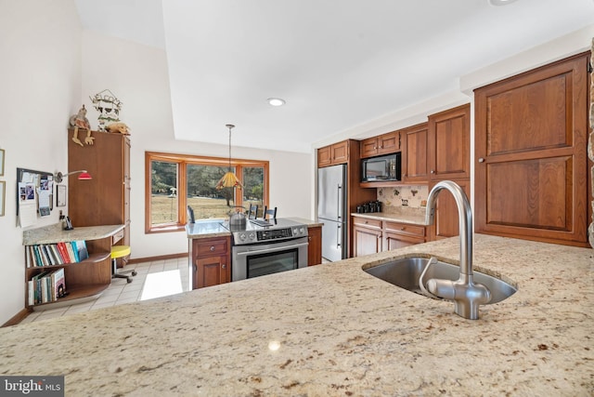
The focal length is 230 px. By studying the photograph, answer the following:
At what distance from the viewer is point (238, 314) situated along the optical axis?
25.0 inches

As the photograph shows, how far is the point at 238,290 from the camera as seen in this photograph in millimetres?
808

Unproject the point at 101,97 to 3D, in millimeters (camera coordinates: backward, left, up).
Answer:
(-3260, 2739, 1418)

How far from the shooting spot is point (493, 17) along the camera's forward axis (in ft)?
4.42

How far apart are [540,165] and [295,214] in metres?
4.47

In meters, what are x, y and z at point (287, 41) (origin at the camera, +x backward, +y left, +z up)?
(-1.56, 0.07, 1.05)

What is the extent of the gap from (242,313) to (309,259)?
238 cm

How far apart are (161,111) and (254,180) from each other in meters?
2.21

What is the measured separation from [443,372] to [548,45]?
88.1 inches

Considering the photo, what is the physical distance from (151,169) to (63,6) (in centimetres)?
236

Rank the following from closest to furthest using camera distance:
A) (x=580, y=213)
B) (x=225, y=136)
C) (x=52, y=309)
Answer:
(x=580, y=213), (x=52, y=309), (x=225, y=136)

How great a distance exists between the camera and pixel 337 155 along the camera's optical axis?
406cm

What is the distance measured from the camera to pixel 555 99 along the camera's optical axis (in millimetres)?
1516

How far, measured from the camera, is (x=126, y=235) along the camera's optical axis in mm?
3801

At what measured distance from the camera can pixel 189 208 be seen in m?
2.84

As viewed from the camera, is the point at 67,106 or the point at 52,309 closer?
the point at 52,309

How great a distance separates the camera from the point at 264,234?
2.51 m

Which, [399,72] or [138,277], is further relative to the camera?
[138,277]

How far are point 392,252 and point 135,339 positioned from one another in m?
1.17

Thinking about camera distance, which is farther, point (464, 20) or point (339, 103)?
point (339, 103)

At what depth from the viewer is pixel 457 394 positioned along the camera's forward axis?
374 mm

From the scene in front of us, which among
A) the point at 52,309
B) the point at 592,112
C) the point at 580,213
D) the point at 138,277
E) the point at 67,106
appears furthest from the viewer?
the point at 138,277

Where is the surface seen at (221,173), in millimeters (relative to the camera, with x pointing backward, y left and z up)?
(-4984, 1621, 537)
